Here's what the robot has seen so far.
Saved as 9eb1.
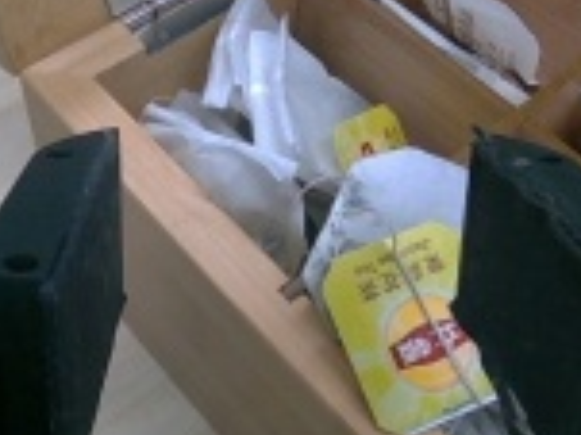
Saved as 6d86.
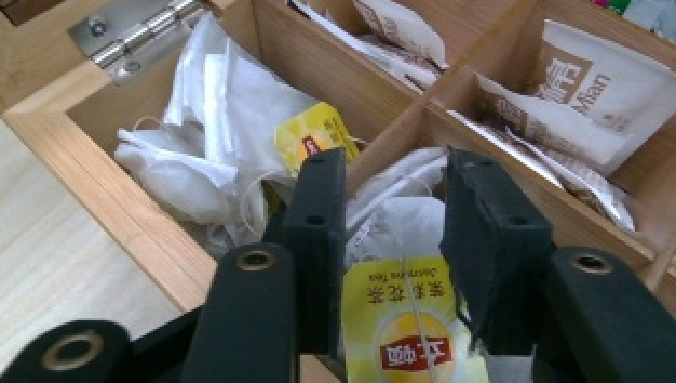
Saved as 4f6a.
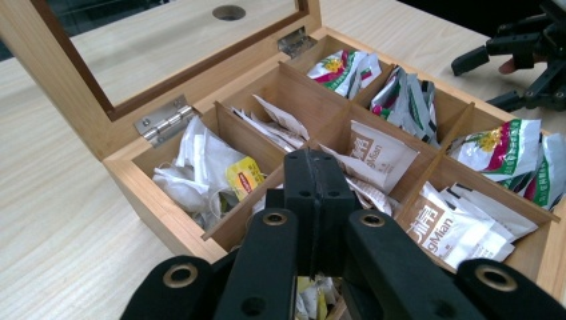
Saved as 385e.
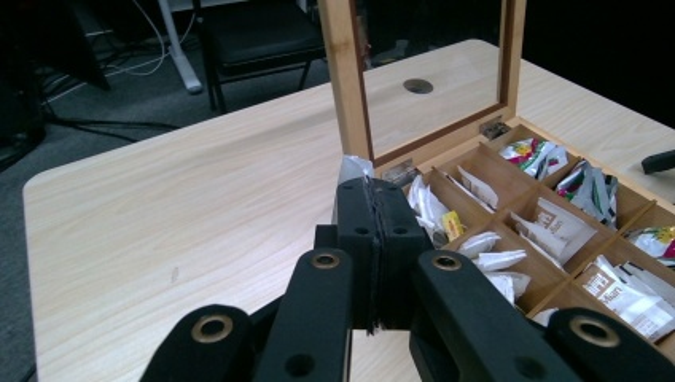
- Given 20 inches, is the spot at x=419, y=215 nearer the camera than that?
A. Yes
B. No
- A
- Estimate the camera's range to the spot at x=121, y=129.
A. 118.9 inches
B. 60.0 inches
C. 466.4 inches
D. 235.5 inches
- B
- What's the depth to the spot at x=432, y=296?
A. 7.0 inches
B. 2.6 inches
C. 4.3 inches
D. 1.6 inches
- B
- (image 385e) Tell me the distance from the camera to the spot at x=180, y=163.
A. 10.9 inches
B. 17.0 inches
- B
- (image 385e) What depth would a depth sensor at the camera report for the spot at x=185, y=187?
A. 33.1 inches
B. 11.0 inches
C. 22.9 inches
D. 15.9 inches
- D
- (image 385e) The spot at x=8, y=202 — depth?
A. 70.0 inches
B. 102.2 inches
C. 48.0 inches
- C
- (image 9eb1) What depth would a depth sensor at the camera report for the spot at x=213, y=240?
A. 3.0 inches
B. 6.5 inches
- B
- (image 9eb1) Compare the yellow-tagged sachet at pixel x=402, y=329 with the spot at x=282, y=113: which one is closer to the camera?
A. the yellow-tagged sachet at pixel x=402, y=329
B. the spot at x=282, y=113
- A
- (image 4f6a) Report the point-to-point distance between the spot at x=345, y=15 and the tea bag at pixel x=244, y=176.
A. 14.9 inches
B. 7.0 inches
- A
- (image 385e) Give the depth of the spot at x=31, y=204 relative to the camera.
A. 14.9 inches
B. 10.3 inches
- A
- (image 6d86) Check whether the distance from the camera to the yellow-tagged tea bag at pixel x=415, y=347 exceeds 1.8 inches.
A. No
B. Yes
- B
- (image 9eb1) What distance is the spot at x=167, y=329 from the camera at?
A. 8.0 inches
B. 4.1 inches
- A
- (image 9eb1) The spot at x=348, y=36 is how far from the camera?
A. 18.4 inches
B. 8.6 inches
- B
